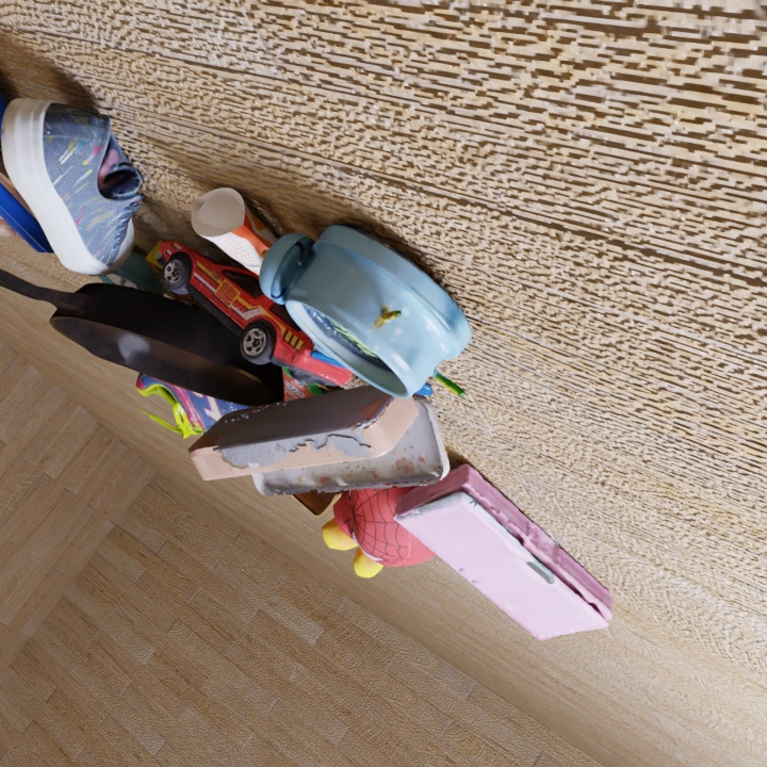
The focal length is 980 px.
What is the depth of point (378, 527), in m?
1.011
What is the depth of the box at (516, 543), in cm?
93.6
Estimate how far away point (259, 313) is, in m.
0.752
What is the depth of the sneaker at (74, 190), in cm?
77.9
